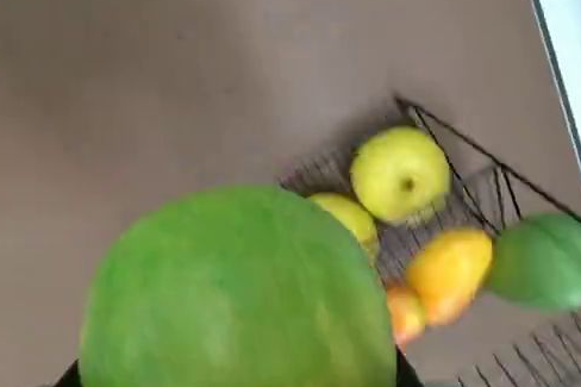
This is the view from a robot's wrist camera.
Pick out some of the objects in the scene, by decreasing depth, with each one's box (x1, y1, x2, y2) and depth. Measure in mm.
- yellow apple: [308, 193, 380, 261], 525 mm
- yellow apple: [350, 126, 451, 224], 498 mm
- yellow orange mango: [406, 227, 493, 325], 406 mm

